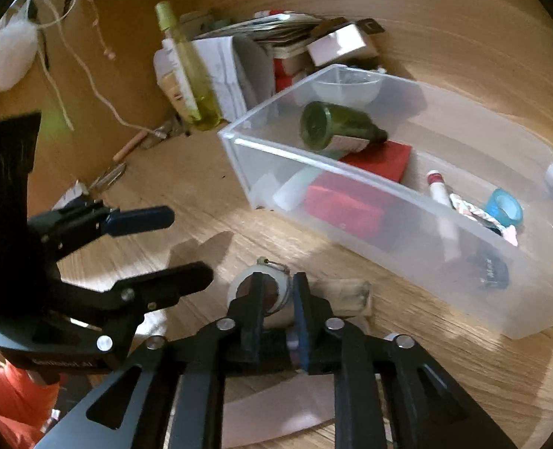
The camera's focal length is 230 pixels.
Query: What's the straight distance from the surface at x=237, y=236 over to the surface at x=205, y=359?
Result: About 5.2 inches
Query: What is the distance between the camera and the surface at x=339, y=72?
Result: About 7.8 inches
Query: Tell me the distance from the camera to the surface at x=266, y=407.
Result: About 3.6 inches
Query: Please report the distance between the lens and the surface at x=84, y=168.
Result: About 11.8 inches
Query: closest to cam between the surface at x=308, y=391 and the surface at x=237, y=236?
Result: The surface at x=308, y=391
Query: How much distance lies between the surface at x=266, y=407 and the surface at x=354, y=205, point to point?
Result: About 4.6 inches
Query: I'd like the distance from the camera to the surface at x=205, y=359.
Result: About 2.3 inches
